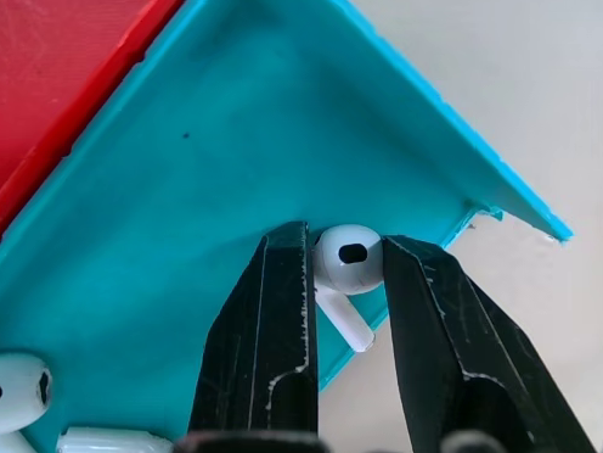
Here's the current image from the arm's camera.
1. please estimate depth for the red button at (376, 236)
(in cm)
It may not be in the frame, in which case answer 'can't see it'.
can't see it
